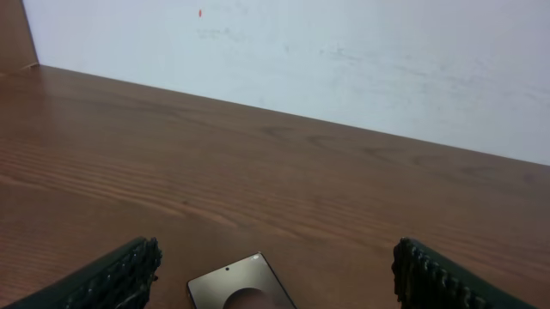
Is the phone located at <239, 287> inside 0.079 metres of the manipulator's finger tips? Write 1 for yes and 0 for no.
0

